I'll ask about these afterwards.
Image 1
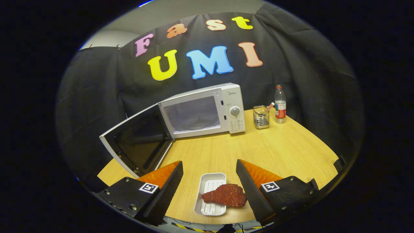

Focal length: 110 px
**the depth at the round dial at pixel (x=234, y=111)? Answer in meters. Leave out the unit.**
0.416

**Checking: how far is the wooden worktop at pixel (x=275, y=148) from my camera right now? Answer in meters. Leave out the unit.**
0.307

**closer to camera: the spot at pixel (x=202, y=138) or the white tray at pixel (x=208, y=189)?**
white tray at pixel (x=208, y=189)

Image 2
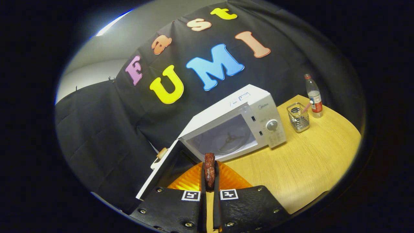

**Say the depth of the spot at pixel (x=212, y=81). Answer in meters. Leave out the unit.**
0.697

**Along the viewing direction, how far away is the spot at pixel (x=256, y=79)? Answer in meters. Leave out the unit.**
0.626

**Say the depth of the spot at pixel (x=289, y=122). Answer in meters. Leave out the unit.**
0.415

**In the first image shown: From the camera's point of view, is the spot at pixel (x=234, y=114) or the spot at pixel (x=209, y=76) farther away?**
spot at pixel (x=209, y=76)

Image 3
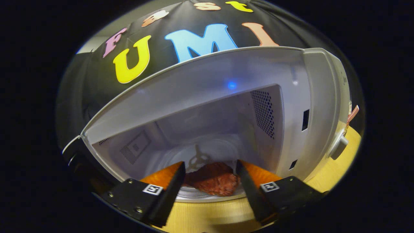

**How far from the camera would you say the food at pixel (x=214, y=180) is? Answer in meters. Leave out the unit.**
0.154

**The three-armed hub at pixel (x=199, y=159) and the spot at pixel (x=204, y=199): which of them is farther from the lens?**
three-armed hub at pixel (x=199, y=159)

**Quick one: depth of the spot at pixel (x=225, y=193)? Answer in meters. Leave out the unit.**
0.127

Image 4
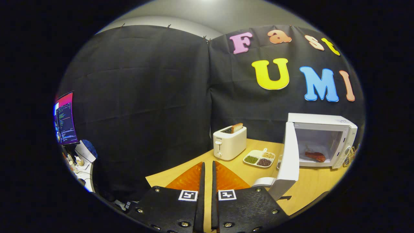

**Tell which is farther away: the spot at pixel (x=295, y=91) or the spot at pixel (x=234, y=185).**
spot at pixel (x=295, y=91)

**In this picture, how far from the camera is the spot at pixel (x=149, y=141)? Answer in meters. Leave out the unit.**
0.631

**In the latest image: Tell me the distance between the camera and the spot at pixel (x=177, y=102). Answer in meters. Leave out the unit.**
0.764

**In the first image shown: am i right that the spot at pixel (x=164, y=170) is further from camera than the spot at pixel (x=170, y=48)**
no

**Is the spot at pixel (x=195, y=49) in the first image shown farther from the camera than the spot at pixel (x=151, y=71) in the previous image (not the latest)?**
yes

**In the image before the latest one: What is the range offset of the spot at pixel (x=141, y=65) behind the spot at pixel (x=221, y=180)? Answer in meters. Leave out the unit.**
0.238

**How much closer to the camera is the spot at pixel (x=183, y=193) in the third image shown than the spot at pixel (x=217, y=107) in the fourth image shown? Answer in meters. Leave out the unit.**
0.862

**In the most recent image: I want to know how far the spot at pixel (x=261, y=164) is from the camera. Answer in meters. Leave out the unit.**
0.420

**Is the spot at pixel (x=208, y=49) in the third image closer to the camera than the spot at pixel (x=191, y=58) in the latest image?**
yes

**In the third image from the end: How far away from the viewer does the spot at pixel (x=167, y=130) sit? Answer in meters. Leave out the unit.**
0.924

